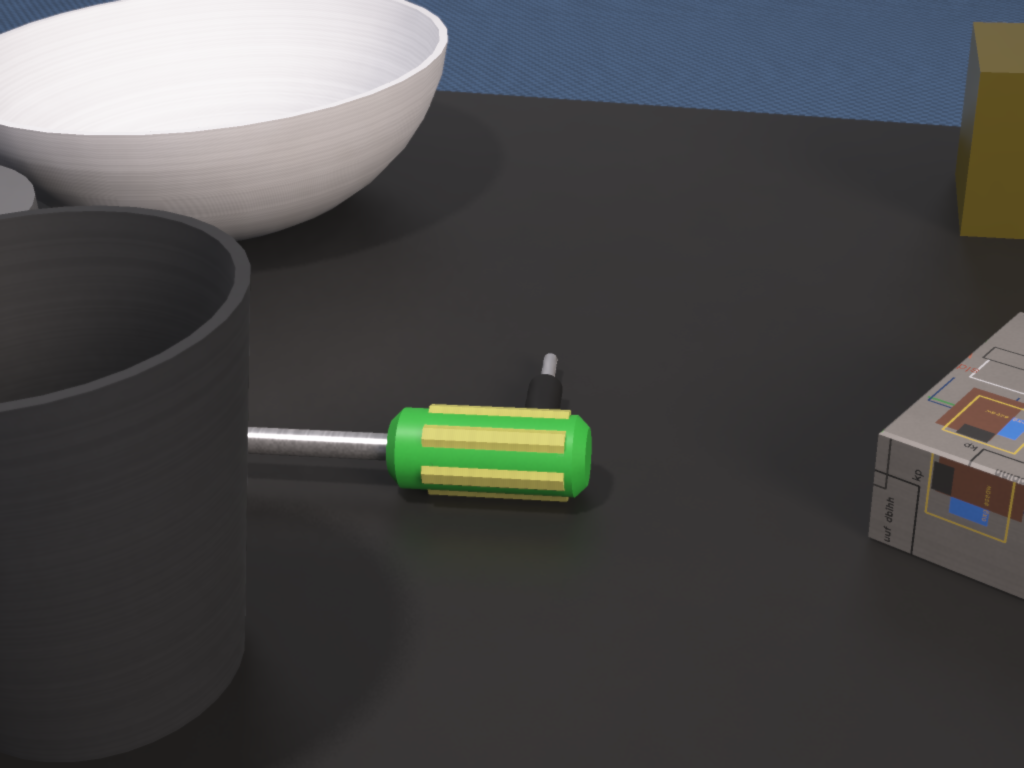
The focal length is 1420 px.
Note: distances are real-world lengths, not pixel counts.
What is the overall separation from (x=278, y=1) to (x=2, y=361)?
1.057 feet

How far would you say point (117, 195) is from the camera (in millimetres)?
464

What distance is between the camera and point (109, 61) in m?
0.59

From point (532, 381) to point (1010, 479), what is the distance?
0.14m

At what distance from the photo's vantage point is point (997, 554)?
322 mm

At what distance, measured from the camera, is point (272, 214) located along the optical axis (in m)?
0.49

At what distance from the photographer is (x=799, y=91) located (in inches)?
100.03

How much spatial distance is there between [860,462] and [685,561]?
0.07m

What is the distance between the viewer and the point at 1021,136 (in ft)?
1.55

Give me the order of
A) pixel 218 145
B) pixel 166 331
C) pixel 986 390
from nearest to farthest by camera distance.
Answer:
pixel 166 331
pixel 986 390
pixel 218 145

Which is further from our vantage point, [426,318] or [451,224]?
[451,224]

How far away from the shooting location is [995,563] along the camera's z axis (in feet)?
1.06

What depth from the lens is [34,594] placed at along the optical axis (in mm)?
262

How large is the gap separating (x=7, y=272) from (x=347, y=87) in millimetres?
296

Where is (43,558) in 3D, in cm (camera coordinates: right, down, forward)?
(-8.5, 3.2, 25.7)

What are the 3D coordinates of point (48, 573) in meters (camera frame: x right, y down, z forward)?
(-0.085, 0.035, 0.259)

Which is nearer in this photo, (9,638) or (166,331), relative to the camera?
(9,638)
